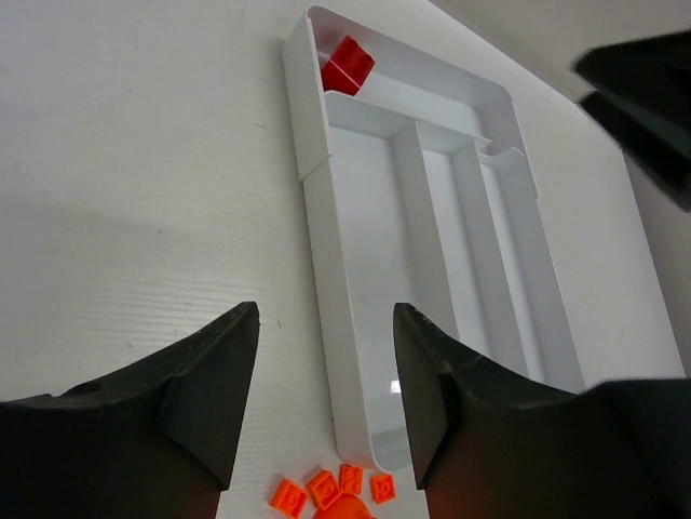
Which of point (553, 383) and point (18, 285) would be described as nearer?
point (18, 285)

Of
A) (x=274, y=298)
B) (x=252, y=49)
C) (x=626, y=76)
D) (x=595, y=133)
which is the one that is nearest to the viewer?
(x=626, y=76)

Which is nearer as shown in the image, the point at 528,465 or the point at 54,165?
the point at 528,465

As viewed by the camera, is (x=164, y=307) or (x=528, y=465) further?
(x=164, y=307)

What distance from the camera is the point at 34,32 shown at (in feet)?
0.794

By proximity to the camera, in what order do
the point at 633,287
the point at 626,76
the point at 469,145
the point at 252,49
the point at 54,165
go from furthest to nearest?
the point at 633,287 → the point at 469,145 → the point at 252,49 → the point at 54,165 → the point at 626,76

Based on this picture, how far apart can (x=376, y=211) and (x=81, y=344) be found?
0.227 m

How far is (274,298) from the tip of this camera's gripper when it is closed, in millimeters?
137

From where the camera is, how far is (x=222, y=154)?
0.289 m

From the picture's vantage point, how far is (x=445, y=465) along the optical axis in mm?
81

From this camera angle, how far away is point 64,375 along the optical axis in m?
0.203

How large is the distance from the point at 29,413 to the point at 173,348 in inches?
2.30

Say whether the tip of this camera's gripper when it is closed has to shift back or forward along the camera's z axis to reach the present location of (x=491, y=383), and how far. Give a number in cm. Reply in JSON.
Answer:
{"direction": "back", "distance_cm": 7.1}

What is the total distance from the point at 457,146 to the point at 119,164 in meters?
0.303

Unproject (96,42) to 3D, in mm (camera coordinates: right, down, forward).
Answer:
(-157, -139, 261)

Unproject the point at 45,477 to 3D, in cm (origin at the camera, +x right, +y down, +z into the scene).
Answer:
(-3.5, 2.5, 4.9)

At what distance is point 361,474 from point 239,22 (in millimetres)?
347

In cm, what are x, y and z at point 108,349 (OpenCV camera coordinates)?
(-12.4, 4.4, 21.7)

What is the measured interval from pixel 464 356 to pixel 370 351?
0.717 ft

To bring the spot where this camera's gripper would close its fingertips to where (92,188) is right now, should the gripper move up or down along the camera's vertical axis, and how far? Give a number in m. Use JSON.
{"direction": "up", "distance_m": 0.059}

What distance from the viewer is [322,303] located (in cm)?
29.0

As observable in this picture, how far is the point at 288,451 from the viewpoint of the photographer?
0.255 m

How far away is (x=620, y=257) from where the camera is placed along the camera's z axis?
2.035 feet

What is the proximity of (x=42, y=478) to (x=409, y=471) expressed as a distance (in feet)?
0.961

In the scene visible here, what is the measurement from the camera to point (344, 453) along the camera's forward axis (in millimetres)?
266

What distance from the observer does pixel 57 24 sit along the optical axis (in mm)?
251

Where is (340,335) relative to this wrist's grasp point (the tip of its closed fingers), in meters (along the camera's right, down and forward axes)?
(0.001, 0.029, 0.121)
